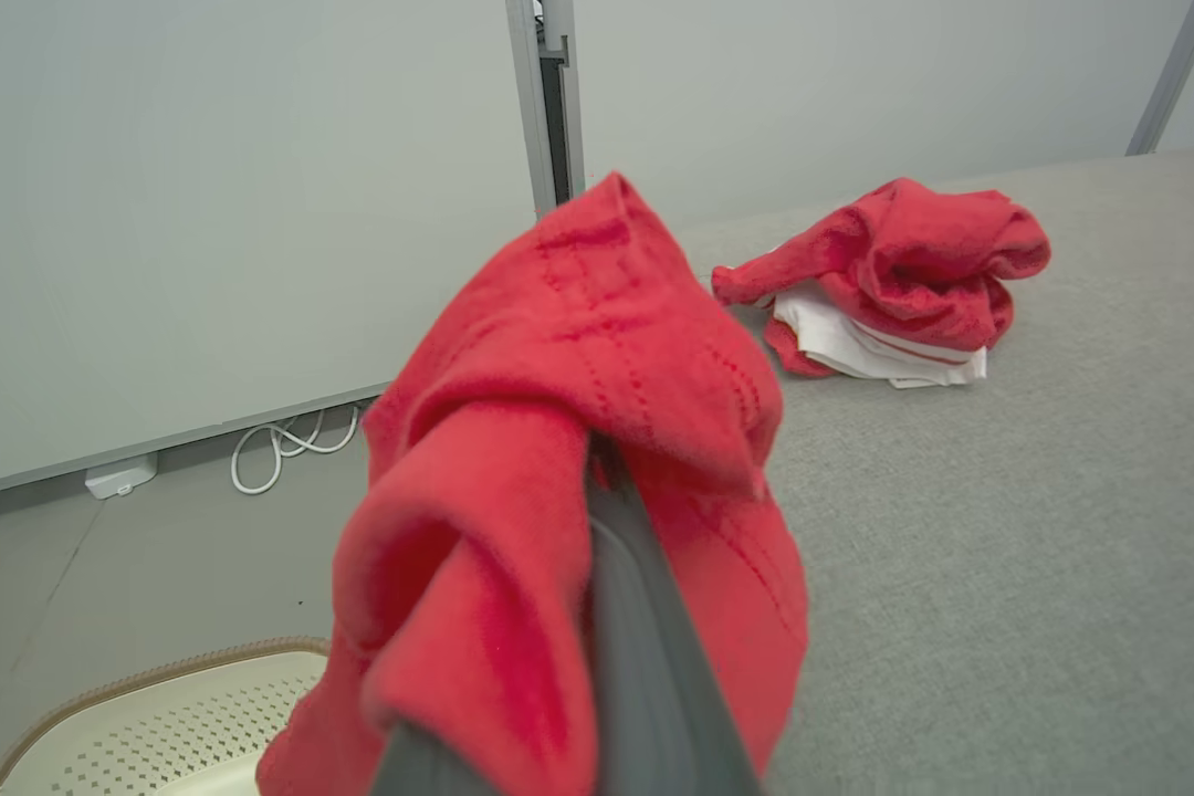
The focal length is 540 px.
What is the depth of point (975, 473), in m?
0.245
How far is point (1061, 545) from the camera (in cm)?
21.5
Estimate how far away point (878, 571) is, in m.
0.219
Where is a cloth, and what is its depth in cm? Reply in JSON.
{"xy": [908, 255], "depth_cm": 25.2}
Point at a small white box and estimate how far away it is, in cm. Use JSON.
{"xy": [112, 479], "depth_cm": 81.1}
